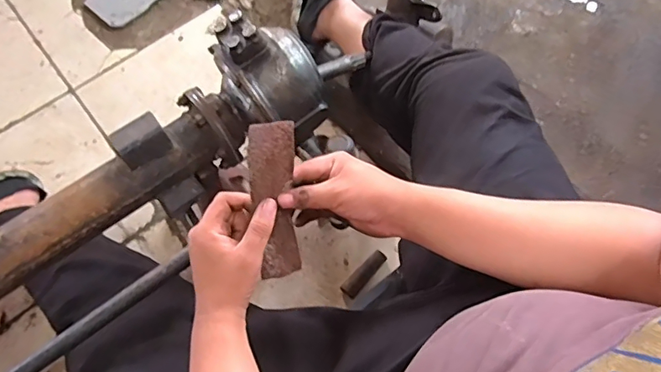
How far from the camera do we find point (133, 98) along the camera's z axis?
105.3cm

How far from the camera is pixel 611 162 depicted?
3.104 ft

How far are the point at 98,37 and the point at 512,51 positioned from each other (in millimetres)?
942

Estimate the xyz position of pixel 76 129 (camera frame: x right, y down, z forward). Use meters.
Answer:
(-0.532, -0.119, 1.020)

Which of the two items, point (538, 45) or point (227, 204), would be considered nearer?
point (227, 204)

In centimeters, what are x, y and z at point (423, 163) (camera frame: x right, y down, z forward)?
(12.7, -3.0, 66.6)

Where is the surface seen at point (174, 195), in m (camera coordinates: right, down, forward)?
(-0.221, 0.014, 0.687)

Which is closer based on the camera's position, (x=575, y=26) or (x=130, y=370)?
(x=130, y=370)

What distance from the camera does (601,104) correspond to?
1010 millimetres

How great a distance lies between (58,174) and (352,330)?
0.771m

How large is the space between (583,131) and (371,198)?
69.2cm

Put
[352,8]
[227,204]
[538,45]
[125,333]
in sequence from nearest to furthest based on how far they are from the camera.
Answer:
[227,204]
[125,333]
[352,8]
[538,45]

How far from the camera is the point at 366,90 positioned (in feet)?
2.876

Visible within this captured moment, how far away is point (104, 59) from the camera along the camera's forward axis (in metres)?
1.100

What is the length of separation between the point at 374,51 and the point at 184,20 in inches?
20.93

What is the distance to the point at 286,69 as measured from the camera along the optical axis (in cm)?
65.1

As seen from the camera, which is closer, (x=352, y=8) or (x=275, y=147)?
(x=275, y=147)

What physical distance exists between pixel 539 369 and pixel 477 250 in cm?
15.7

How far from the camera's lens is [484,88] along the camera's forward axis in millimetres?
663

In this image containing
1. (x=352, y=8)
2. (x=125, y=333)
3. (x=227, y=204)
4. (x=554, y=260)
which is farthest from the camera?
(x=352, y=8)

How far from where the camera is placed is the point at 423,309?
503mm

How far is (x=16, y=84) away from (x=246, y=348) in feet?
3.040

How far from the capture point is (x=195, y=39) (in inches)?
44.42
